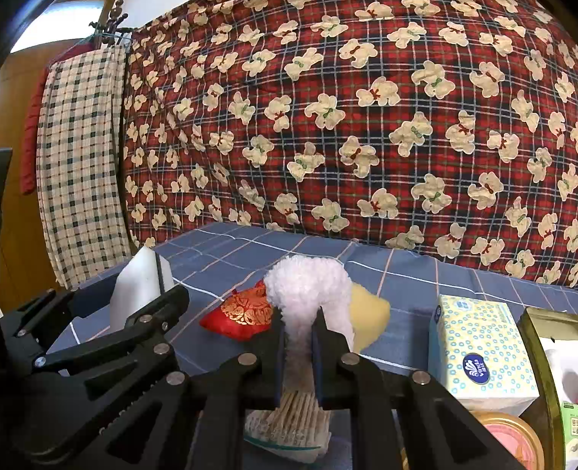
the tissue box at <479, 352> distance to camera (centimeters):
11.4
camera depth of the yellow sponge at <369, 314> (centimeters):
19.8
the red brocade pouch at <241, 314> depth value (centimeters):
21.0
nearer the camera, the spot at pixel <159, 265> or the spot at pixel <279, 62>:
spot at pixel <159, 265>
